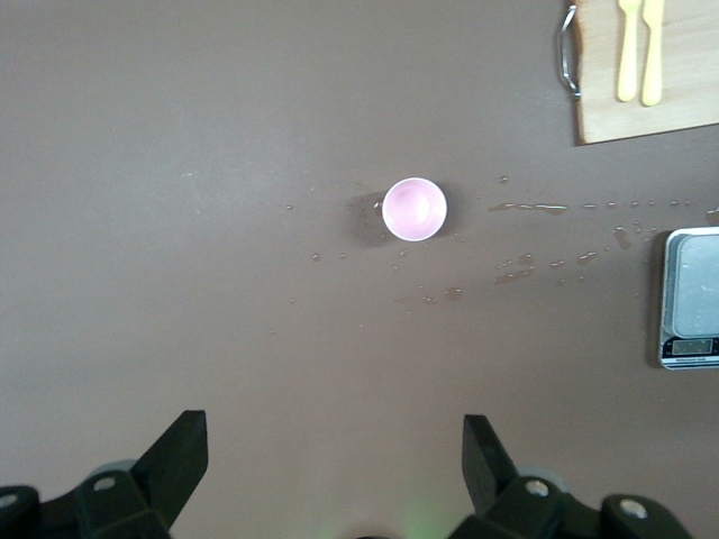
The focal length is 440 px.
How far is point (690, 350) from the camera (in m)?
0.615
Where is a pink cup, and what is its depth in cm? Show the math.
Location: (415, 209)
Edges: (381, 209), (446, 209)
Span in pixels = 446 - 381 = 65 px
True span ≈ 8.7 cm
Depth = focal length × true span / span in pixels = 440 × 8.7 / 65 = 58.9 cm
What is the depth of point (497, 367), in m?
0.651
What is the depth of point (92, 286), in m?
0.644
